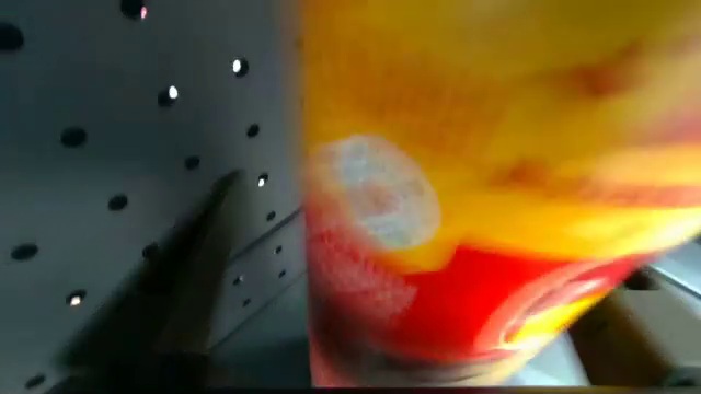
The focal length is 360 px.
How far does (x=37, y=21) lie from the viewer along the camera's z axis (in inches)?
2.76

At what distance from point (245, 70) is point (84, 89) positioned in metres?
0.044

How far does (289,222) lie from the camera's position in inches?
6.96

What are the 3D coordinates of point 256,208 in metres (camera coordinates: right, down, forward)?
(-0.040, 0.002, 0.153)

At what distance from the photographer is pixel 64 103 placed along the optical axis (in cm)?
8.1

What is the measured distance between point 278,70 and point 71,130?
0.062 metres

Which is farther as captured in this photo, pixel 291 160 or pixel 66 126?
pixel 291 160

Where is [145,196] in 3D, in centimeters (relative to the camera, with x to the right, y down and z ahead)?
(-6.2, -0.2, 10.9)

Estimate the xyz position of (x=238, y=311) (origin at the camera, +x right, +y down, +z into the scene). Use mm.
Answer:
(-57, 55, 184)

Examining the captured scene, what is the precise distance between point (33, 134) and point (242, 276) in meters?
0.106

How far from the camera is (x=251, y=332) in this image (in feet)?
0.627

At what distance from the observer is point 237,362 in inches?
7.20

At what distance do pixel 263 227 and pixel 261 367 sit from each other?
0.075m

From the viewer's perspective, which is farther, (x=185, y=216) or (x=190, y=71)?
(x=185, y=216)

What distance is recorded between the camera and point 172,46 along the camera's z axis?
92mm

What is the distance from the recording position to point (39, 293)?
0.100m

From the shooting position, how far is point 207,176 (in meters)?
0.123

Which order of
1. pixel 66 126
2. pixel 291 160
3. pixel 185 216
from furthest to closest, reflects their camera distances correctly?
1. pixel 291 160
2. pixel 185 216
3. pixel 66 126

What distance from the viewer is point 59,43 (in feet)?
0.244

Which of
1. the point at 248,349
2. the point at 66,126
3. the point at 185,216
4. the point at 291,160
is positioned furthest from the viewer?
the point at 248,349

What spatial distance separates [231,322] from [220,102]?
11.9 cm

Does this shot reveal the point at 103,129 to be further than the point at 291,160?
No

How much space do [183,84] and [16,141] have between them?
0.039 m
